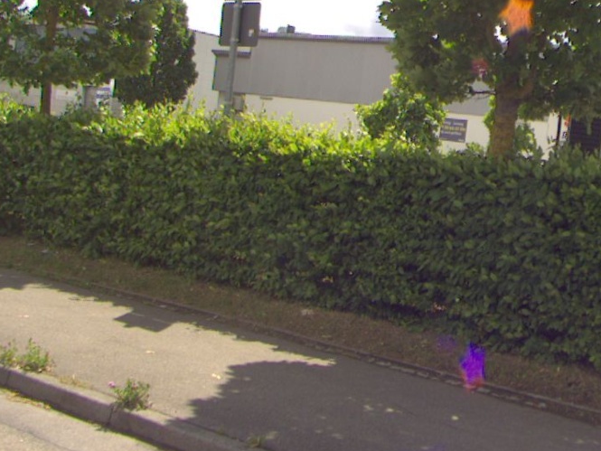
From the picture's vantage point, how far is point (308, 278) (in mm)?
8352

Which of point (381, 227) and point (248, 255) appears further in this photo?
point (248, 255)

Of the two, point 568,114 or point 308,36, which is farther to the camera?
point 308,36

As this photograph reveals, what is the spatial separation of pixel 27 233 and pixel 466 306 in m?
6.25

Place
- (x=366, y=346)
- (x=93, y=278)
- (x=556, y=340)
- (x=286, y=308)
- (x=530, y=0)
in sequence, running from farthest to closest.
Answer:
(x=93, y=278) > (x=286, y=308) > (x=366, y=346) > (x=556, y=340) > (x=530, y=0)

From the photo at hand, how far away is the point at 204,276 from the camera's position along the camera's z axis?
9276 mm

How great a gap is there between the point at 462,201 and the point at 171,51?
2010 inches

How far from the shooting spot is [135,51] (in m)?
11.3

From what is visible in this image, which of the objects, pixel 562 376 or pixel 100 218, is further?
pixel 100 218

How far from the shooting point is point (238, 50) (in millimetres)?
9563

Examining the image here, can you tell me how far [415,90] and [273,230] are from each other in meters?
1.85

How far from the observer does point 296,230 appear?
8128 mm

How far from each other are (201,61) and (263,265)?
61696 mm

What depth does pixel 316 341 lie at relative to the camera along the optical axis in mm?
7510

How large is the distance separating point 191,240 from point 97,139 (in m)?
1.79

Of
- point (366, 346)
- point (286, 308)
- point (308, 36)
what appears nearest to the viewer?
point (366, 346)

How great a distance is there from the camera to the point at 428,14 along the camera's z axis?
645cm

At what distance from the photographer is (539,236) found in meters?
6.61

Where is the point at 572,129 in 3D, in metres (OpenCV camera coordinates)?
(2.72, -0.93, 8.60)

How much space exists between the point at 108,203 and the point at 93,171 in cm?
52

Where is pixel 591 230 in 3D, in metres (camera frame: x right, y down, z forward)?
(2.15, 0.04, 6.35)

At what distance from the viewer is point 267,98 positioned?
57.3 metres

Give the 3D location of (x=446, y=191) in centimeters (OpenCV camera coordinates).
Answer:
(120, -27, 722)
